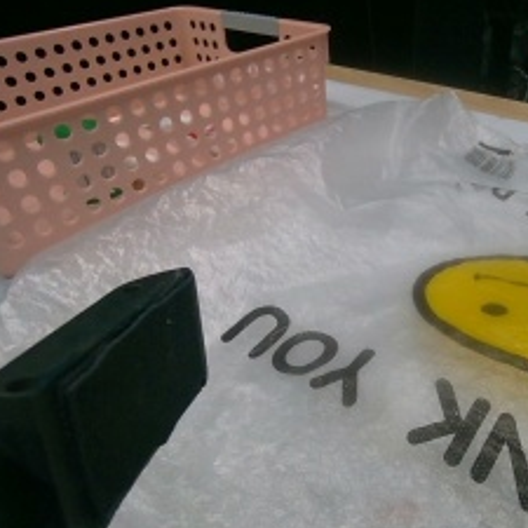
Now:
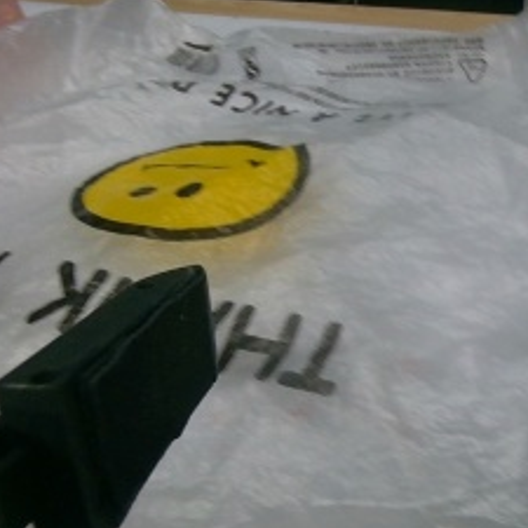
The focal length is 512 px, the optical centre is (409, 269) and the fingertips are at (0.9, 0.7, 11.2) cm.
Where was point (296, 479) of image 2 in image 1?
out of view
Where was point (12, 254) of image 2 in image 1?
[376, 354]
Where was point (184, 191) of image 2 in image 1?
out of view
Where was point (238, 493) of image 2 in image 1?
out of view
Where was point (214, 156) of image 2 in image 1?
out of view
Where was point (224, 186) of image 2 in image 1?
out of view
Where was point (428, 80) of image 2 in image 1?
out of view
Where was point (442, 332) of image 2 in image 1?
out of view
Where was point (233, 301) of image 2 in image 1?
out of view
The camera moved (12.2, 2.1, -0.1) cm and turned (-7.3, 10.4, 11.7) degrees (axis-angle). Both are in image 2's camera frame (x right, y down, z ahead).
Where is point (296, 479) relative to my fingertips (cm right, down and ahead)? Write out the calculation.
Same point in image 1: out of view, so can't triangulate
Estimated depth: about 14.5 cm
Right of the camera = (x - centre x) * depth / focal length = (296 - 409) * 14.5 / 512 = -3.2 cm
Down from the camera = (y - centre y) * depth / focal length = (479 - 269) * 14.5 / 512 = 5.9 cm
Offset = (right, down, depth) - fingertips = (-3.2, 5.9, 14.5) - (0.9, 0.7, 11.2) = (-4.1, 5.2, 3.3) cm
Between the fingers? no
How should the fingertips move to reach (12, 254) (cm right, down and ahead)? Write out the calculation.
Same point in image 1: (376, 354)
Lens distortion: small
With the camera's turn undone = (376, 354) rotated by (7.3, -10.4, -11.7) degrees = (294, 304)
Parallax in x = 294 - 12 = 282 px
Pixels from centre = 294 - 409 = -115 px
Depth = (focal length * move right - pixels from centre * move ahead) / parallax = (512 * 12.2 - (-115) * (-0.1)) / 282 = (6246.4 - 11.5) / 282 = 6234.9 / 282 = 22.1 cm
Right of the camera: about -17.3 cm
Down from the camera: about -0.6 cm
Offset = (right, down, depth) - fingertips = (-17.3, -0.6, 22.1) - (0.9, 0.7, 11.2) = (-18.2, -1.3, 10.9) cm
Between the fingers? no
